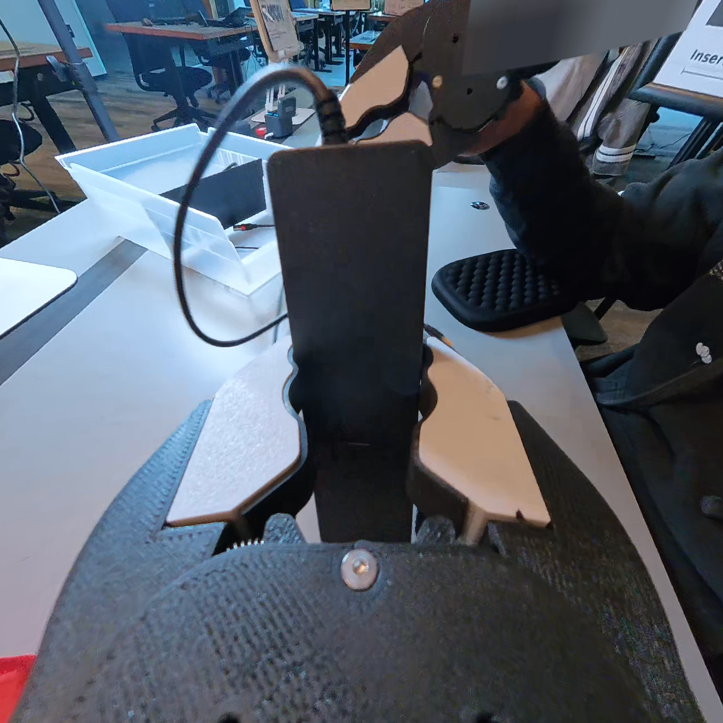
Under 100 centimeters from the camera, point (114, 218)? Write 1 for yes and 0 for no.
1
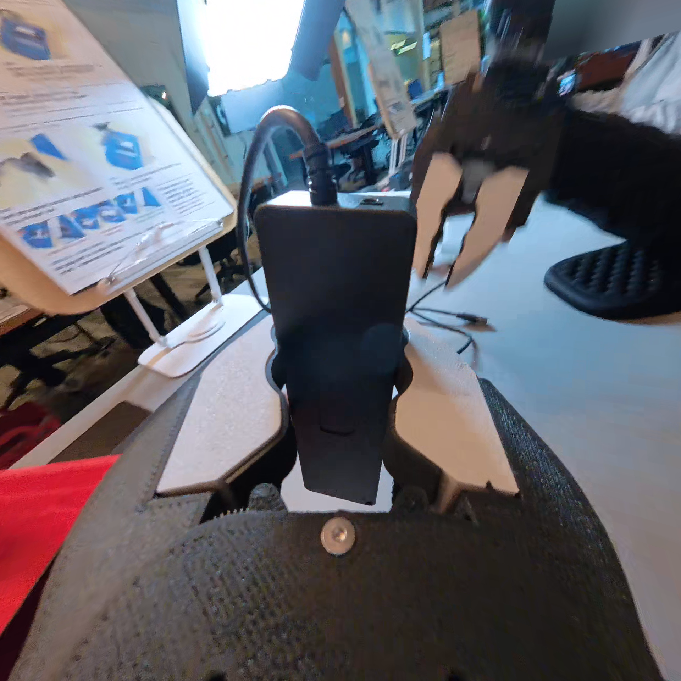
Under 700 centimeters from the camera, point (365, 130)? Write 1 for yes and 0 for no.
1
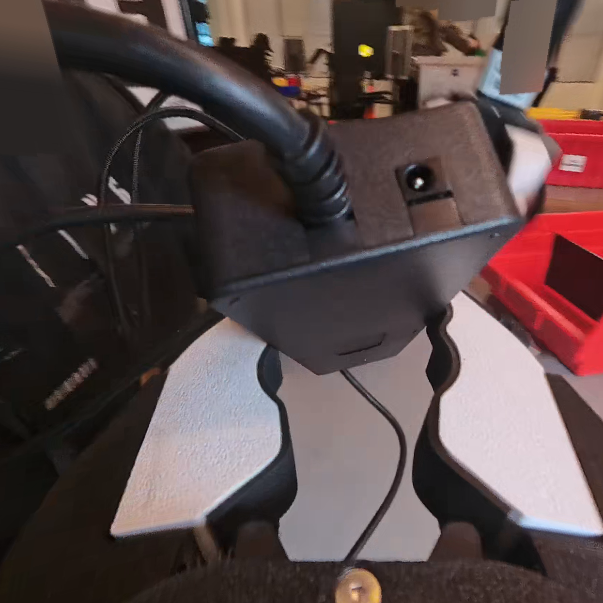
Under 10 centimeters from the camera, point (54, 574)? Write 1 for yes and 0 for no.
1
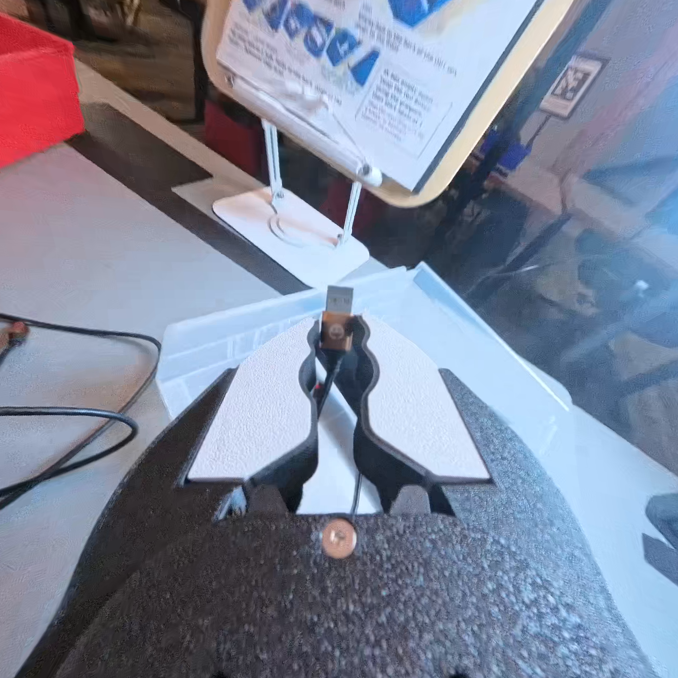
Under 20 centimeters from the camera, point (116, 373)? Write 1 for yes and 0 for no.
0
